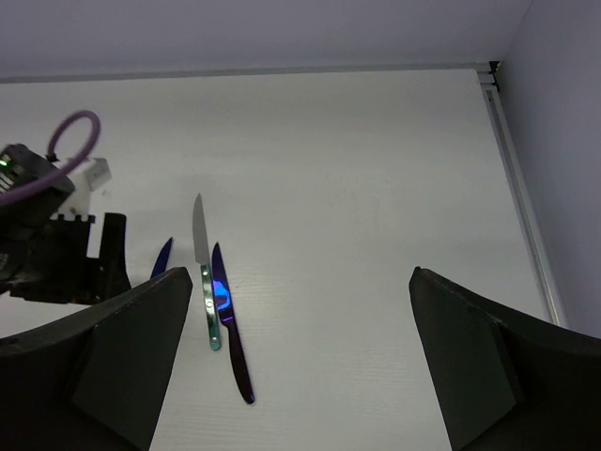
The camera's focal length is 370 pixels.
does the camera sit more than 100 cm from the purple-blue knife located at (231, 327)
No
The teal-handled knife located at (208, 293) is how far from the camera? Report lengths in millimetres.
484
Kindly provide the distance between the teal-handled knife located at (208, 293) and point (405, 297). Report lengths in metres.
0.254
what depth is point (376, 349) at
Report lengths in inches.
17.4
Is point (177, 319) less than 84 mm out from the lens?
No
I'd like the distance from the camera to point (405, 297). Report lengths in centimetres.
46.9
